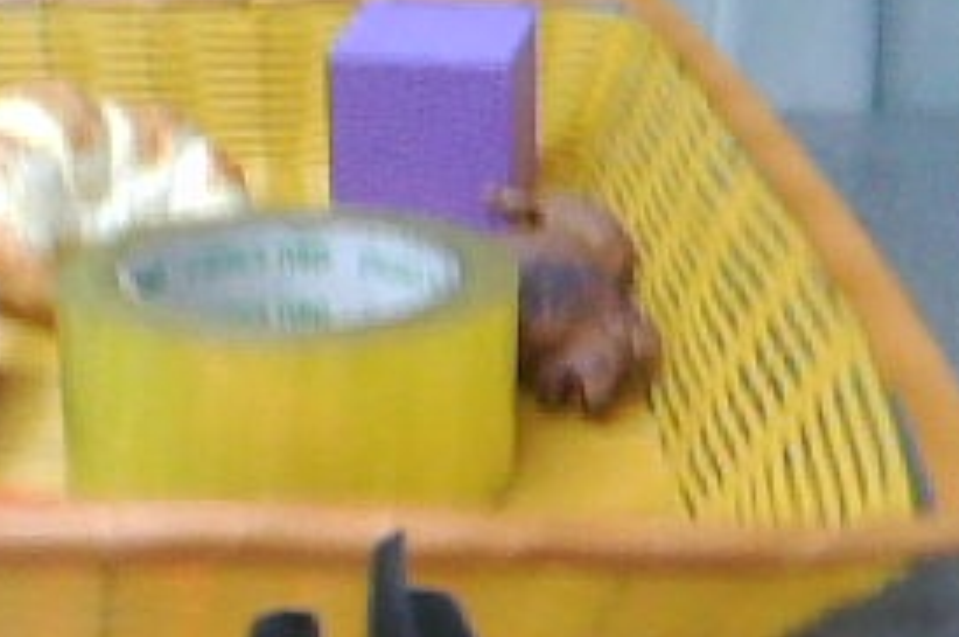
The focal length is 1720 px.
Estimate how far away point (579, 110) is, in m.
0.624
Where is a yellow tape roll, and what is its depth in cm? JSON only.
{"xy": [313, 355], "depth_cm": 36.0}
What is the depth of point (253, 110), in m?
0.627
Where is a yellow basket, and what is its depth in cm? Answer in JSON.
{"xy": [810, 453], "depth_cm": 34.7}
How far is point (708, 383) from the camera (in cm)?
41.9
